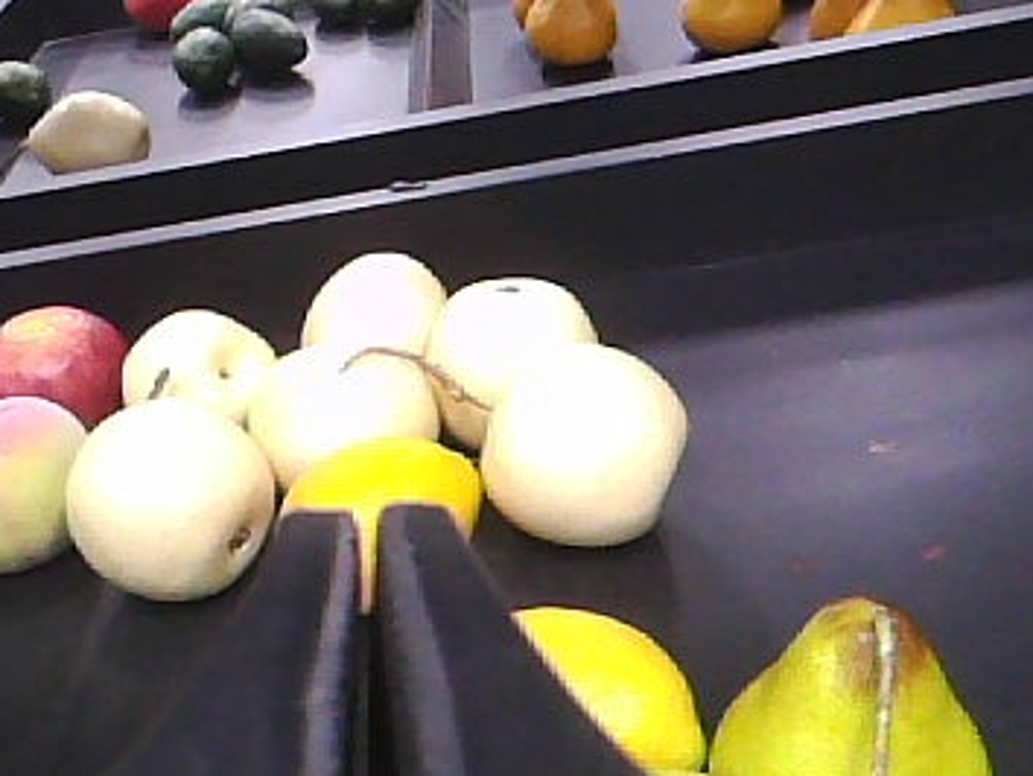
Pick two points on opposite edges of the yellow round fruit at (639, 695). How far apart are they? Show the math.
True size ≈ 6.2 cm
Endpoints: (559, 608), (701, 763)
Apparent size = √((701 − 559)² + (763 − 608)²) = 210 px
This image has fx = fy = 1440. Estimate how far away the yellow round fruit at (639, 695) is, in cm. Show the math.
Distance from the camera = focal length × true size / apparent size = 1440 × 6.2 / 210 = 42.5 cm
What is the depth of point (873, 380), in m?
0.669
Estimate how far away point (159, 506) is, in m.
0.577
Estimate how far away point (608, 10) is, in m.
1.152
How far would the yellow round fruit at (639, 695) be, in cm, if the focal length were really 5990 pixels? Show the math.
Distance from the camera = focal length × true size / apparent size = 5990 × 6.2 / 210 = 176.8 cm
